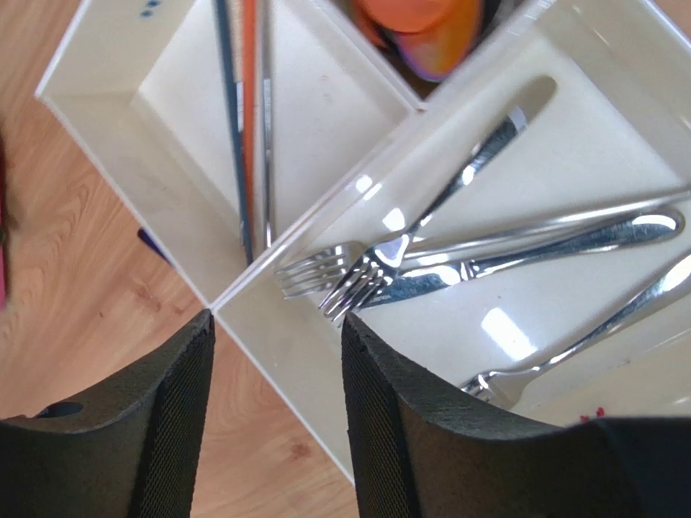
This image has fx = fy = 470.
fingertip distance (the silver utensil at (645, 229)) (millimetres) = 196
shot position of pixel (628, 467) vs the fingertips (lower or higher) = lower
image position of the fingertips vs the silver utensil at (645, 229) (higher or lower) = lower
